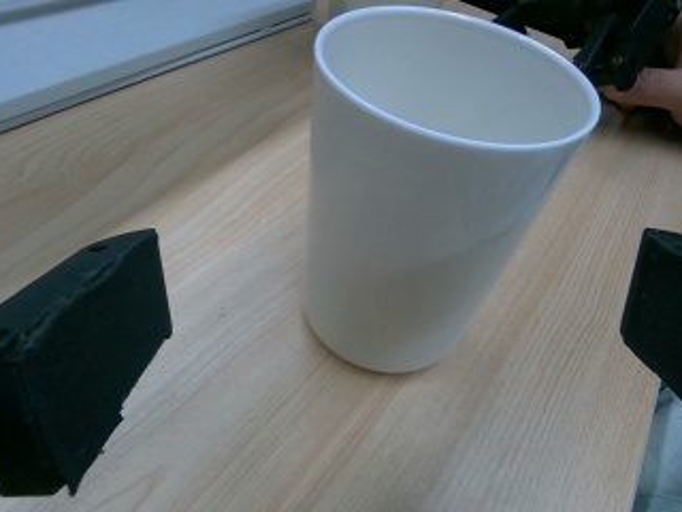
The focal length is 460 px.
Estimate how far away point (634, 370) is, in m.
0.186
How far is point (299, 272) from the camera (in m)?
0.197
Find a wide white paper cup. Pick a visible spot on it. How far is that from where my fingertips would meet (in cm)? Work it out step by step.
Where the fingertips would meet: at (404, 282), depth ≈ 11.2 cm
Wide white paper cup: at (455, 112), depth ≈ 15.5 cm
Forward = object depth − fingertip depth = 15.5 − 11.2 = 4.3 cm
Right of the fingertips ≈ 2.1 cm
Down from the fingertips ≈ -5.5 cm
Distance = √(forward² + right² + down²) = √(4.3² + 2.1² + (-5.5)²) = 7.3 cm
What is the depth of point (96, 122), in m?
0.244
